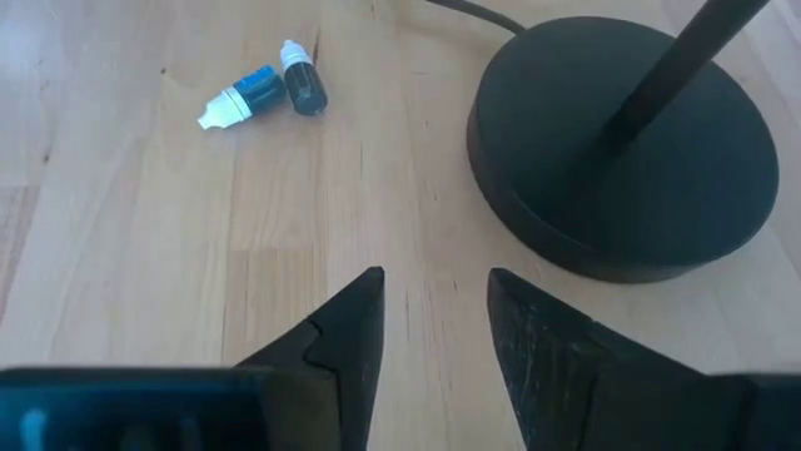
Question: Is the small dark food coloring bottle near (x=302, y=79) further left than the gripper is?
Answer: Yes

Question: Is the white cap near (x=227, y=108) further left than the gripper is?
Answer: Yes

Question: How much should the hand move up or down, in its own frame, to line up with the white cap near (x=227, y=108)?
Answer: Up: 3.7cm

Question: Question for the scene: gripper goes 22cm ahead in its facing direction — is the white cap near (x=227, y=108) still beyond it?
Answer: No

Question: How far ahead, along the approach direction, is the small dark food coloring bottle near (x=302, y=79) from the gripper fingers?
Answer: About 13.3cm

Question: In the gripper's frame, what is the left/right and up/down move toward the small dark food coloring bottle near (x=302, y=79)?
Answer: Left: 6.2cm; up: 5.1cm

